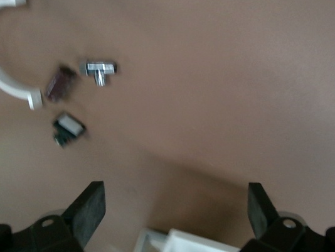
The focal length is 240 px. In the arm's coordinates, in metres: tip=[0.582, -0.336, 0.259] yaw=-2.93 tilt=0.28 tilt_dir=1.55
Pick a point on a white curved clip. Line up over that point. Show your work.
White curved clip: at (0, 79)
Spot straight below the gripper: (195, 85)
Gap right in the picture ~ -0.338 m
Gap up in the picture ~ 0.012 m
Picture right, in the arm's axes = (cos(yaw), sin(yaw)) = (cos(-2.93), sin(-2.93)) = (-0.978, -0.210)
Picture up, in the arm's axes = (-sin(yaw), cos(yaw)) = (0.210, -0.978)
Move = gap right * picture right + gap up * picture up = -0.338 * (-0.978, -0.210) + 0.012 * (0.210, -0.978) = (0.333, 0.059) m
Target = tip + move = (0.582, -0.336) + (0.333, 0.059) = (0.915, -0.277) m
Length of the move = sqrt(0.333**2 + 0.059**2) = 0.338 m
Lined up already (within 0.02 m)? 0.338 >= 0.02, so no
